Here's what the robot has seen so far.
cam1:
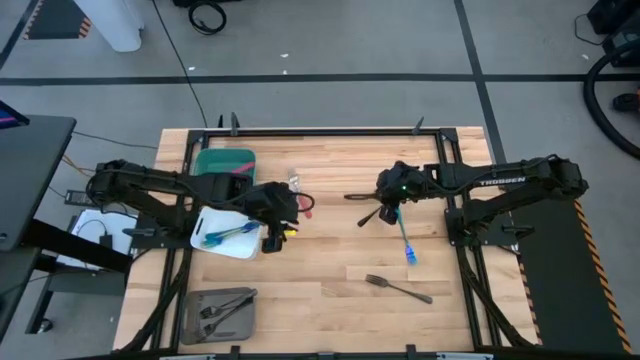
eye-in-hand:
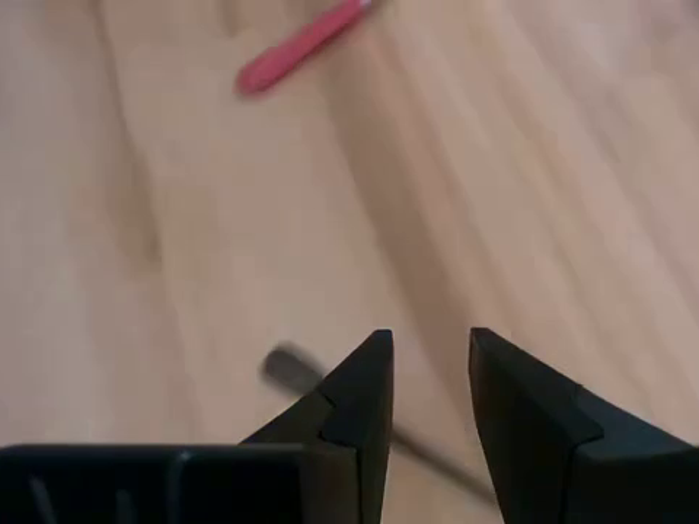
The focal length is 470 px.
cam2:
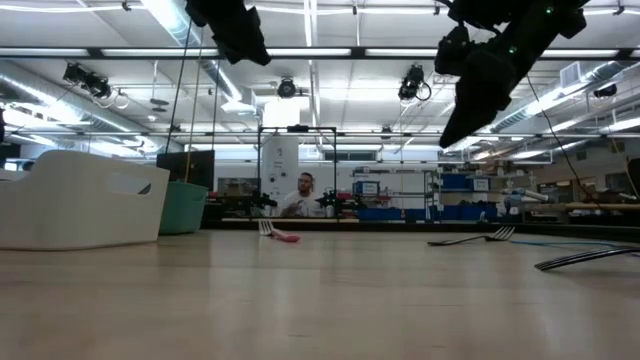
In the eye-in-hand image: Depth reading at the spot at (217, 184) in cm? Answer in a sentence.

In camera coordinates, the spot at (217, 184) has a depth of 27.1 cm.

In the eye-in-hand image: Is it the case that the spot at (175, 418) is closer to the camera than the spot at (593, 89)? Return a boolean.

true

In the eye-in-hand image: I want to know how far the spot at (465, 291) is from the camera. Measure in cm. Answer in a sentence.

The range from the camera to the spot at (465, 291) is 24.1 cm.

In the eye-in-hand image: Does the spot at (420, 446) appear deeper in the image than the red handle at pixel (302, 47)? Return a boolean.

false

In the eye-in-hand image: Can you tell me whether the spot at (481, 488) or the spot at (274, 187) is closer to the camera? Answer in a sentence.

Between the spot at (481, 488) and the spot at (274, 187), the one that comes first in depth is the spot at (481, 488).

